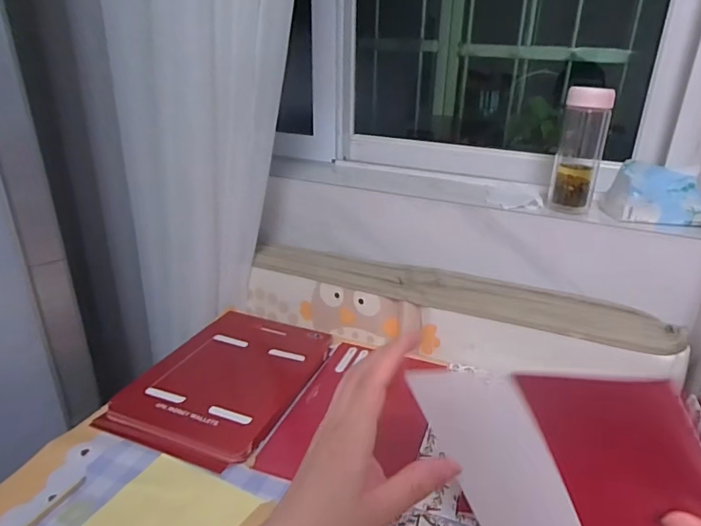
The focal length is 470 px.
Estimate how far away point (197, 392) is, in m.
0.63
